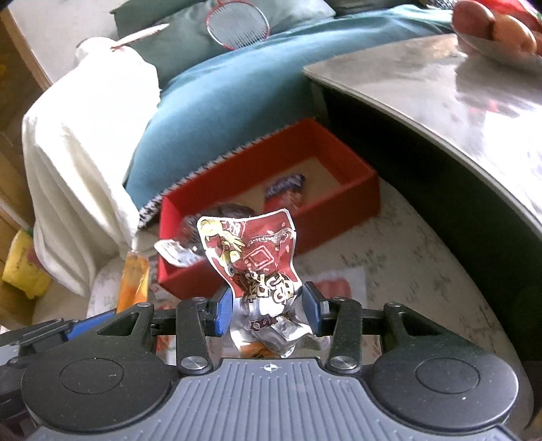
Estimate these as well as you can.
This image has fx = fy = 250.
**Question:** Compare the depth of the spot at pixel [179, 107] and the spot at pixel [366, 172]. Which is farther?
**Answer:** the spot at pixel [179, 107]

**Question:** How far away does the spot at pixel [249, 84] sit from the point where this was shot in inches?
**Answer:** approx. 14.3 inches

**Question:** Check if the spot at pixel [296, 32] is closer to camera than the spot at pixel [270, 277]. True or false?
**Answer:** false

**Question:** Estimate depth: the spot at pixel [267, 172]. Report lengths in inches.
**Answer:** approx. 16.7 inches

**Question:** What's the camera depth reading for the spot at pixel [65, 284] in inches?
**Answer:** approx. 18.0 inches

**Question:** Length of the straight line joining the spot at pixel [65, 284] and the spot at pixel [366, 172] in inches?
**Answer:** approx. 26.7 inches

